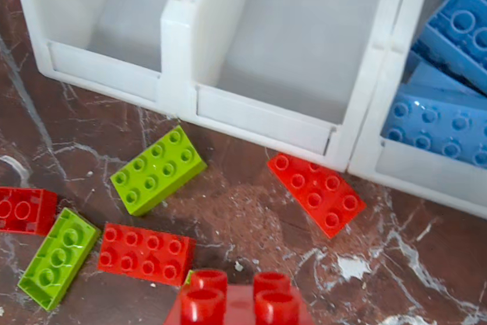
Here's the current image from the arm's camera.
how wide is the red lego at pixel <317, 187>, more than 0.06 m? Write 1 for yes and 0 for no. 0
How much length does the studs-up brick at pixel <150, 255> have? Approx. 0.065 m
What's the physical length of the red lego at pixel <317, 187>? Approx. 0.055 m
